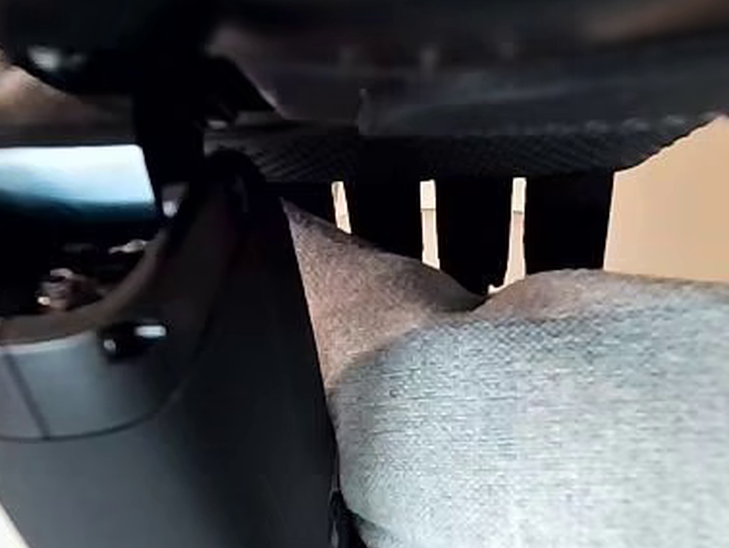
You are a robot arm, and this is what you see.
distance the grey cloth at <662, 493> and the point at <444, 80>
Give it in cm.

5.5

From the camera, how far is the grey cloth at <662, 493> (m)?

0.068

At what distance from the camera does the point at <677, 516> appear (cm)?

6.7

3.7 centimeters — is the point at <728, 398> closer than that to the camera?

no

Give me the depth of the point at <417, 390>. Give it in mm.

77

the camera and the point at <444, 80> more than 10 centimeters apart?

no

